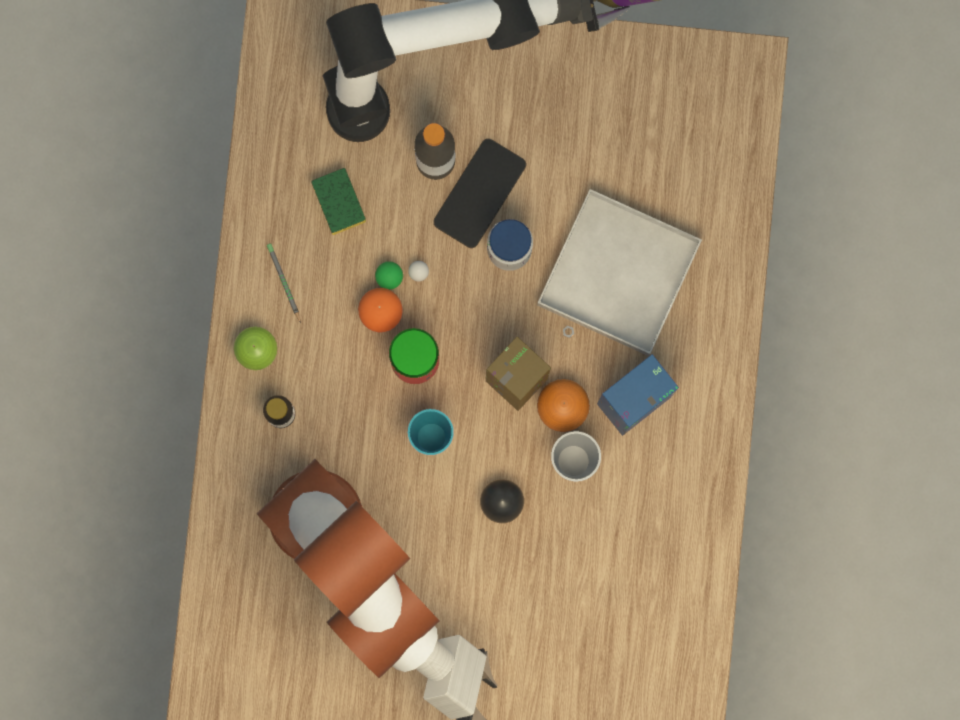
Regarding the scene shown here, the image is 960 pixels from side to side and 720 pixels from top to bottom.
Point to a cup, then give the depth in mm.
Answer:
[576,456], 4350 mm

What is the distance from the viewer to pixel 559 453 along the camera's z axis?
433.9 centimetres

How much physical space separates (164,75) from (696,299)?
1247 millimetres

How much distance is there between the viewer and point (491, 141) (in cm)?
439.2

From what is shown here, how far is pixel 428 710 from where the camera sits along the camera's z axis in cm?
431.6

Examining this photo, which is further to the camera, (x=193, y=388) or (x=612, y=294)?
(x=193, y=388)

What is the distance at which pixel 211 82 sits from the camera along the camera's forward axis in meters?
5.148

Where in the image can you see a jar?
(509, 244)

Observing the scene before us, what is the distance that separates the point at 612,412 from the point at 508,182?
405 millimetres

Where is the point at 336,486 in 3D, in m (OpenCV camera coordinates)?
(-0.205, 0.181, 4.139)

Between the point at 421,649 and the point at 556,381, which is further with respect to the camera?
the point at 556,381

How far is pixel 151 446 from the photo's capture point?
5.084 m

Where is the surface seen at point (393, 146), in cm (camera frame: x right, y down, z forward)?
(-13.2, -32.5, 439.9)

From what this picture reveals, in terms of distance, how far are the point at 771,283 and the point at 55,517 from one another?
1.326 metres

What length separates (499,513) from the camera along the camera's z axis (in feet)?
14.060

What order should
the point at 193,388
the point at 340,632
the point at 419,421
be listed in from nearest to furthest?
1. the point at 340,632
2. the point at 419,421
3. the point at 193,388

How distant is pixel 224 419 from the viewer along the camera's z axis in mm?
4357

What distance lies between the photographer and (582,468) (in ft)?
14.267

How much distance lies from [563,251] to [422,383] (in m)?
0.292
